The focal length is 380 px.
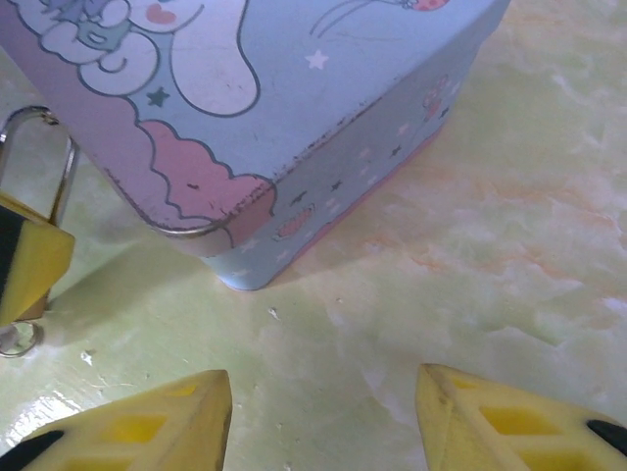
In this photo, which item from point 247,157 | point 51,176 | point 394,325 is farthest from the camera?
point 51,176

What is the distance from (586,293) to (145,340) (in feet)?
0.574

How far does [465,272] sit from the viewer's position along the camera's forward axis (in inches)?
6.08

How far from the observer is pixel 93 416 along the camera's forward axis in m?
0.070

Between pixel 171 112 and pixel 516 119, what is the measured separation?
0.157 metres

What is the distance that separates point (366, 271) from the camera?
0.511ft

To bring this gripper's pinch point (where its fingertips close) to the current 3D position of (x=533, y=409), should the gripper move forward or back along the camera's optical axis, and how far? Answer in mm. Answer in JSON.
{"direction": "back", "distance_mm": 24}

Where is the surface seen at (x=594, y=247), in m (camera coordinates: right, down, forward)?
(0.115, 0.005, 0.156)

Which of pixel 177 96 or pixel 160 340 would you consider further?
pixel 160 340

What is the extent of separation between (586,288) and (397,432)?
94mm

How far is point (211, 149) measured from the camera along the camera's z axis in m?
0.090

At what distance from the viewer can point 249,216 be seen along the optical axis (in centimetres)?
8.9

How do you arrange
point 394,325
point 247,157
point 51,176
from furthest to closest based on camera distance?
point 51,176 > point 394,325 > point 247,157

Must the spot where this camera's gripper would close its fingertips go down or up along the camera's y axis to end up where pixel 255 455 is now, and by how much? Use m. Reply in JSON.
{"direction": "down", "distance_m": 0.041}

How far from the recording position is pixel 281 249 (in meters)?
0.130

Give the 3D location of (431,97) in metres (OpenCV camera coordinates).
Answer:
(0.037, -0.045, 0.124)

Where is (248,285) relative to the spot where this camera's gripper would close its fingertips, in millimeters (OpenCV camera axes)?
(-26, -19, 45)

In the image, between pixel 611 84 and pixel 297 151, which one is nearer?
pixel 297 151

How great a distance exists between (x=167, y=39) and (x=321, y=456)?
0.141m

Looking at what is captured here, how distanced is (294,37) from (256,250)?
5.9cm

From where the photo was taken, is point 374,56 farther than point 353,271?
No

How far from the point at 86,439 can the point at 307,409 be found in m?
0.089

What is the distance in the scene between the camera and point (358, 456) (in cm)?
13.3

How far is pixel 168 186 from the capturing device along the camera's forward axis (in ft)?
0.283

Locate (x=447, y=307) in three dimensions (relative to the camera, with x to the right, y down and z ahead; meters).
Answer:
(0.052, 0.028, 0.150)

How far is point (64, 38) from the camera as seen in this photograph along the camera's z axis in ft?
0.338

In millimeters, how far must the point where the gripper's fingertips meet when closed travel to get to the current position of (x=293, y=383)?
53
